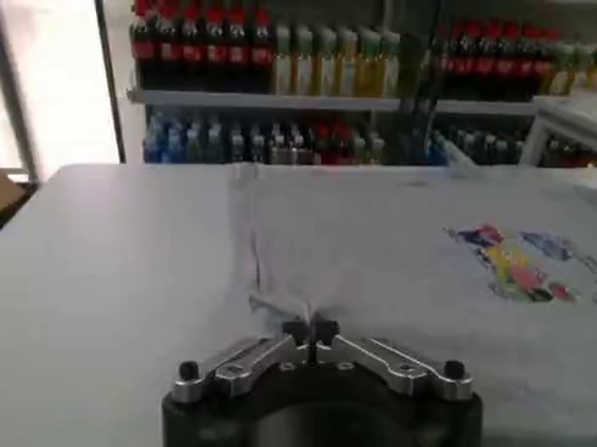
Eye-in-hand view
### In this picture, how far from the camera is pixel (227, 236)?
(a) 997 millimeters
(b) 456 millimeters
(b) 456 millimeters

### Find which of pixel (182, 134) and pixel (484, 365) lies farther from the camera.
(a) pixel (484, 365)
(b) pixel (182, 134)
(b) pixel (182, 134)

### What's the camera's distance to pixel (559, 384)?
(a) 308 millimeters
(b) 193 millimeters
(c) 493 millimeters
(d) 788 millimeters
(a) 308 millimeters

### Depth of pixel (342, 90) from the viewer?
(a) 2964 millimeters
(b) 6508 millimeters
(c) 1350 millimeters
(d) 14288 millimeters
(c) 1350 millimeters

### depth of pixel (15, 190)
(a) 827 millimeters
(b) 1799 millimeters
(b) 1799 millimeters

